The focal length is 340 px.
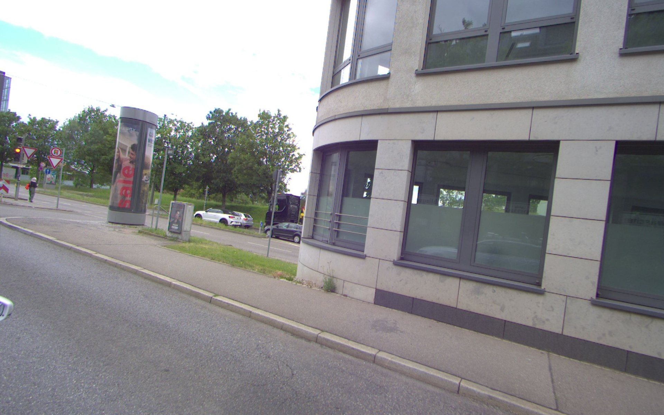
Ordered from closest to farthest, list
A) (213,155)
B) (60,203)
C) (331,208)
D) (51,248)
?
(331,208) → (51,248) → (60,203) → (213,155)

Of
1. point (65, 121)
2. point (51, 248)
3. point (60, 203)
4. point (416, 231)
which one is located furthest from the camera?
point (65, 121)

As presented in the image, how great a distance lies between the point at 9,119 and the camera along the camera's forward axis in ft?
161

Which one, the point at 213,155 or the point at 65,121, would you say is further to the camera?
the point at 65,121

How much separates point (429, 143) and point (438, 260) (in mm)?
1879

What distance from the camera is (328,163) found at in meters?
7.98

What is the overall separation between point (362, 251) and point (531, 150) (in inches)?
123

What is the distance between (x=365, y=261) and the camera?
19.8 ft

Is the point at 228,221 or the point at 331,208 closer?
the point at 331,208

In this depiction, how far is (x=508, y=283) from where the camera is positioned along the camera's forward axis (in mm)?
4949

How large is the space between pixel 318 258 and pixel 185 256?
356cm

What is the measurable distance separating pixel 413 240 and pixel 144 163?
13.3 m

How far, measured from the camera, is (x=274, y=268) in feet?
32.9

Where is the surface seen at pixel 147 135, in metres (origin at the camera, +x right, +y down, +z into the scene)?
(-8.02, -3.36, 14.72)

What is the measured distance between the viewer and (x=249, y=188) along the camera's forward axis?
138 feet

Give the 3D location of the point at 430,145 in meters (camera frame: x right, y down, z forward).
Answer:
(1.64, -1.17, 5.79)

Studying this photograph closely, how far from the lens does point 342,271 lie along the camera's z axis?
20.7 feet

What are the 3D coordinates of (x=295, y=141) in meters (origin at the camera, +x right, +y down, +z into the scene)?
(-3.90, -7.52, 35.51)

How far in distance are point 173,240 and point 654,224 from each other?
36.3ft

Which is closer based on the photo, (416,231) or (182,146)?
(416,231)

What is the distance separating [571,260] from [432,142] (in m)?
2.58

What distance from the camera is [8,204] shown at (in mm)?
18943

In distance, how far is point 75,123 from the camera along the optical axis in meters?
53.0
